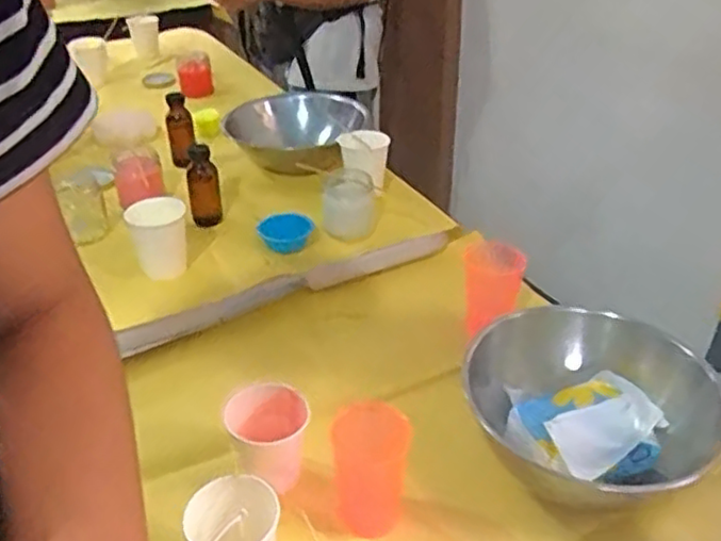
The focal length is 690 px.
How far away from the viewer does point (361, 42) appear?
1576 mm

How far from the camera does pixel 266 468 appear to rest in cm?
64.0

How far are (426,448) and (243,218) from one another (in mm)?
456

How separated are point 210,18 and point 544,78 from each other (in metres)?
1.191

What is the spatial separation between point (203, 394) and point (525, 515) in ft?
1.181

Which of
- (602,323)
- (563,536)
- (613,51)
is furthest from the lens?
(613,51)

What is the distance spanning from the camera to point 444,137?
1861 millimetres

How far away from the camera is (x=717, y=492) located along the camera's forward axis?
0.637 m

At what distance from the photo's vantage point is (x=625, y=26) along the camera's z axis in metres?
1.343

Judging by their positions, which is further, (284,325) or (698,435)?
(284,325)

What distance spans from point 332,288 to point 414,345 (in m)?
0.147

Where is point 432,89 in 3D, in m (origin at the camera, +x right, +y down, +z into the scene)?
(0.191, -0.478, 1.815)

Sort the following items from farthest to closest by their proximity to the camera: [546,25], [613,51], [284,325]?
[546,25] > [613,51] > [284,325]

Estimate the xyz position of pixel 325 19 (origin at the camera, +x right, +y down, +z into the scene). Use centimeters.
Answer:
(-8.0, -56.8, 154.3)

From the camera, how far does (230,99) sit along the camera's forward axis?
1.517m

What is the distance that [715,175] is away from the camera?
1.255 meters

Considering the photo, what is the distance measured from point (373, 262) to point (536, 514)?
40.3 cm

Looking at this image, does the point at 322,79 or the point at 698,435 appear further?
the point at 322,79

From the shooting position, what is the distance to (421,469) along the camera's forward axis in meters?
0.684

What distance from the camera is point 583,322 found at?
0.719 m

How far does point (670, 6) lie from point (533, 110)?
0.484 m

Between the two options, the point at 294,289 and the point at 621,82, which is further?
the point at 621,82

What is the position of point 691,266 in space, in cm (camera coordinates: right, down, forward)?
(66.2, -0.8, 139.4)
